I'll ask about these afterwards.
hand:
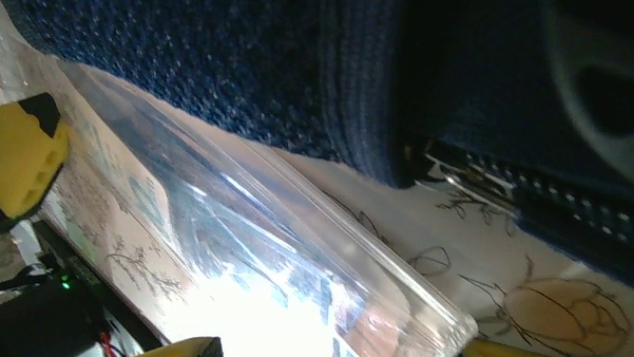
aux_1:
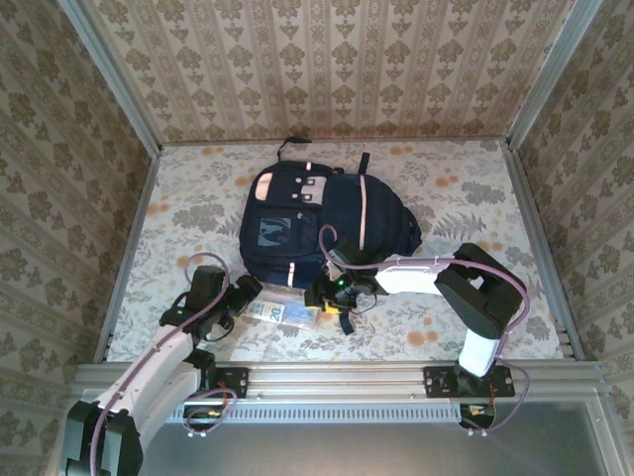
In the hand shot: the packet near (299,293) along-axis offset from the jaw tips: 32 mm.
